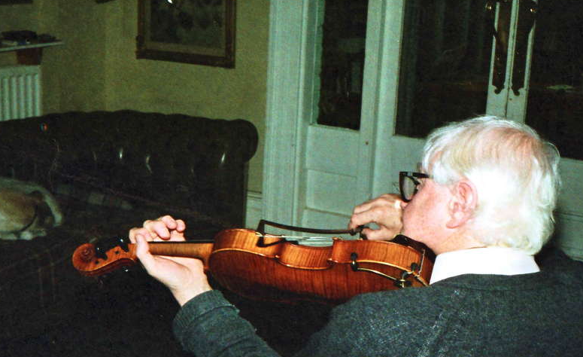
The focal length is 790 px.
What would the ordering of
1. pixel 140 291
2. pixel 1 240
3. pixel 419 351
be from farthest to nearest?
pixel 140 291 > pixel 1 240 > pixel 419 351

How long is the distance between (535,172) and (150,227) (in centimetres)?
87

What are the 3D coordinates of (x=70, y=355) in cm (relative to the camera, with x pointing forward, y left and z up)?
(317, 90, -72)

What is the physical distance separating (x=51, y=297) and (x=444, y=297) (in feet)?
7.83

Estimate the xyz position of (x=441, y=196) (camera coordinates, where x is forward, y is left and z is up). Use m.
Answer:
(1.33, -0.25, -0.03)

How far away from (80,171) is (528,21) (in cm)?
219

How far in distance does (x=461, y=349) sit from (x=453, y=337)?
0.02m

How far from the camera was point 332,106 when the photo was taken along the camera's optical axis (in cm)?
425

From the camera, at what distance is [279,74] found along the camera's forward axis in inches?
165

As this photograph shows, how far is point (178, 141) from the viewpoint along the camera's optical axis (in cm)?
386

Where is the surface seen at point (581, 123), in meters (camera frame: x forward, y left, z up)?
(3.71, -1.35, 0.26)

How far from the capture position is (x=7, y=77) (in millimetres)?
4148

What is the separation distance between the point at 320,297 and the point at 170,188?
7.00 feet

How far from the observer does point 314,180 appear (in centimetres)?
437

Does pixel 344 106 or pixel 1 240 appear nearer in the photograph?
pixel 1 240

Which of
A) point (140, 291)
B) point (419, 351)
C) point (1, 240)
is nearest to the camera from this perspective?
point (419, 351)

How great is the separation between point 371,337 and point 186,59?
3652 mm

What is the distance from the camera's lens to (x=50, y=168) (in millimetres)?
3584

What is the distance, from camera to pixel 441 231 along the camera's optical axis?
1.35 meters

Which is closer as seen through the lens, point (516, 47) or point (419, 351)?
point (419, 351)

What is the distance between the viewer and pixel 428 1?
391cm

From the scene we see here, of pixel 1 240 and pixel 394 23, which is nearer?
pixel 1 240

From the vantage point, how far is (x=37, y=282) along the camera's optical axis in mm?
3097
